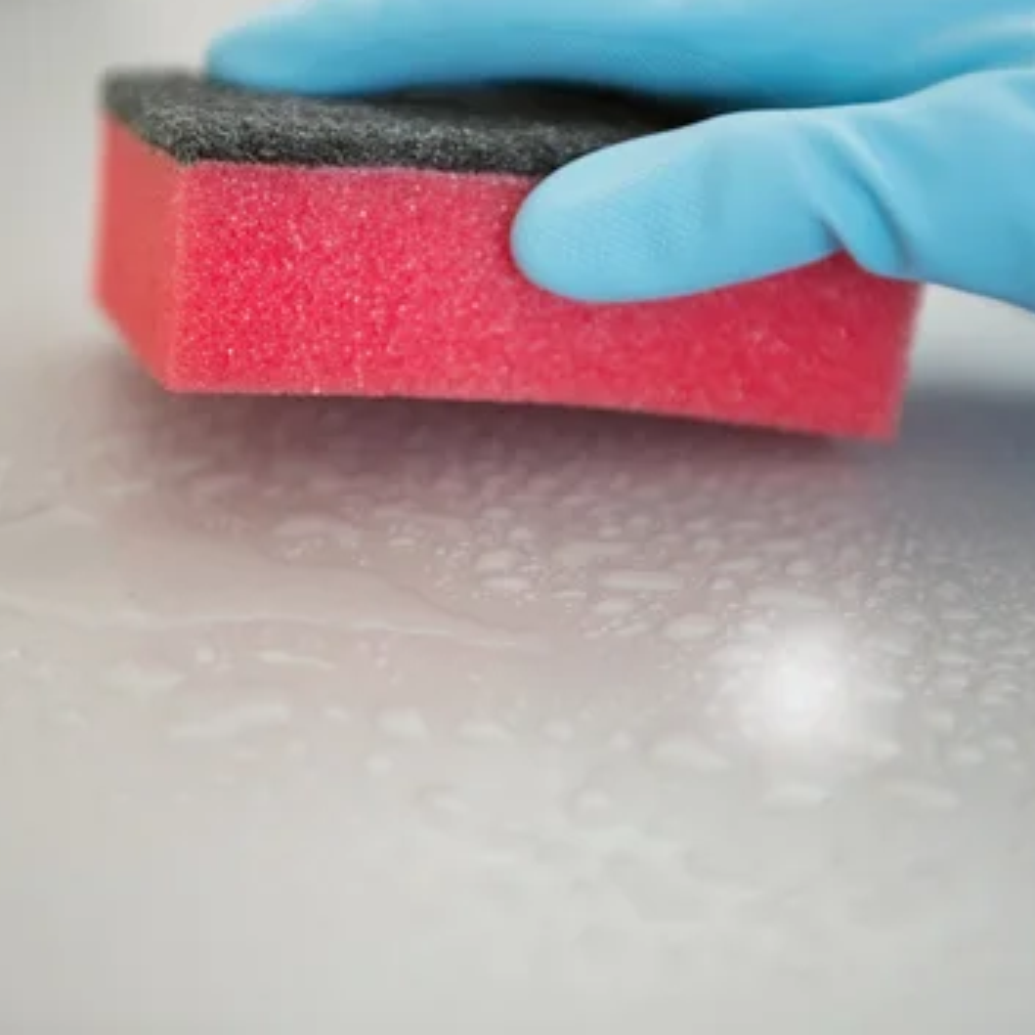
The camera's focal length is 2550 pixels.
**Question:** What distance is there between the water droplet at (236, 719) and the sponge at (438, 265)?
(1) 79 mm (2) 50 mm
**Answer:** (1) 79 mm

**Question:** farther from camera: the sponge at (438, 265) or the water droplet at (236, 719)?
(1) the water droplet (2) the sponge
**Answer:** (2) the sponge

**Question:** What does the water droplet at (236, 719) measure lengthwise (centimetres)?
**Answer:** 1.3 cm.

